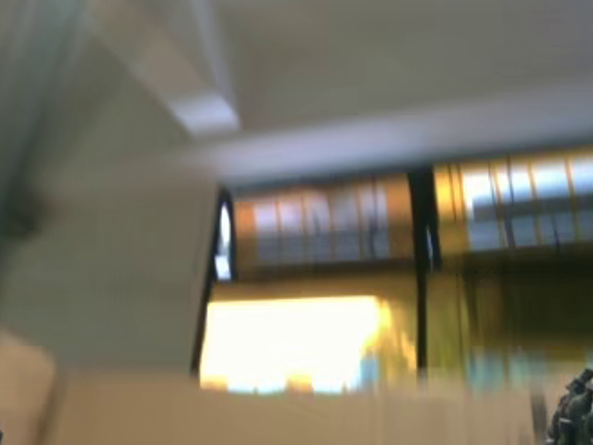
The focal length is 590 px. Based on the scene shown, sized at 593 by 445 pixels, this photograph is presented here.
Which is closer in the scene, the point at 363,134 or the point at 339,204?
the point at 363,134

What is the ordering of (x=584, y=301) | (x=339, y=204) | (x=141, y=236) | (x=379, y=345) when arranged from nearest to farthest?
(x=584, y=301) → (x=379, y=345) → (x=339, y=204) → (x=141, y=236)

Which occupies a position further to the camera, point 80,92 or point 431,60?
point 80,92

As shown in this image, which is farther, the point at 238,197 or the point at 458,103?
the point at 238,197

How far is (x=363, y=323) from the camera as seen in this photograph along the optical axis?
3091mm

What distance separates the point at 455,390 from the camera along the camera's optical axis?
91.0cm

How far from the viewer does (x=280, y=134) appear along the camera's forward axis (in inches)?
123.01

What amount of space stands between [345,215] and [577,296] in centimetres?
123.6

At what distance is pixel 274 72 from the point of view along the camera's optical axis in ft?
10.707

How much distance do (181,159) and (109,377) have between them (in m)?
2.332

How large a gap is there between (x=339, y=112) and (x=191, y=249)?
3.938 ft

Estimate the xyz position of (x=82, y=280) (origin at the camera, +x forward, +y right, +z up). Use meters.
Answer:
(3.670, -1.368, -0.366)

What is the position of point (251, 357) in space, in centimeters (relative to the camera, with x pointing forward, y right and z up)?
(324.7, -25.3, -74.4)

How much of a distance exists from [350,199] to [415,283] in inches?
24.62

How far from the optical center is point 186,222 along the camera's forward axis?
355.9 cm

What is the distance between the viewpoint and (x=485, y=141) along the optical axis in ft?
10.073

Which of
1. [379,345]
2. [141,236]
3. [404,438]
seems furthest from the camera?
[141,236]

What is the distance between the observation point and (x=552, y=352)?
2.716 meters

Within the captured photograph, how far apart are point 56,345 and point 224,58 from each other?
2.010 metres

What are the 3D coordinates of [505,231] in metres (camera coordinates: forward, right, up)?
(2.981, 1.041, -0.042)

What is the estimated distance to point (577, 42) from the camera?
265.8 centimetres

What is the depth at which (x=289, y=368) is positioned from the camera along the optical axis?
10.323 feet

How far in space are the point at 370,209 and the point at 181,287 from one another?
117.5cm
